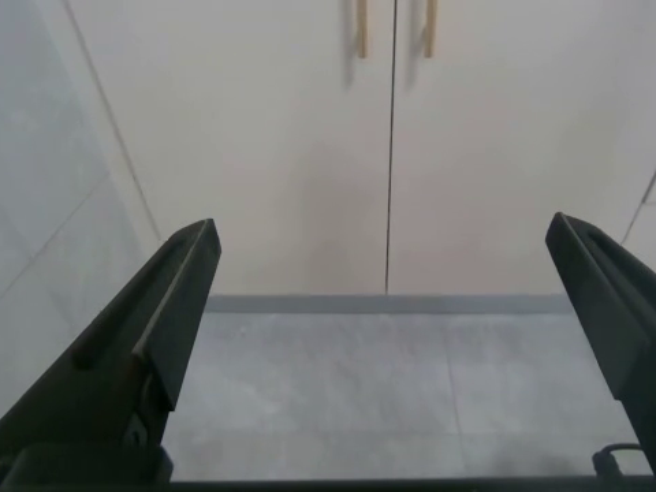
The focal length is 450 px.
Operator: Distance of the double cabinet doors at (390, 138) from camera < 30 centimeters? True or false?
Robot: false
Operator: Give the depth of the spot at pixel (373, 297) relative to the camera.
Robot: approx. 92.6 centimeters
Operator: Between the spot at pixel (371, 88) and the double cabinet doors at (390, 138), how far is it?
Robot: approx. 7.9 centimeters
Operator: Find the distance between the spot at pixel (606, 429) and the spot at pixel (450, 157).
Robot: approx. 54.6 centimeters
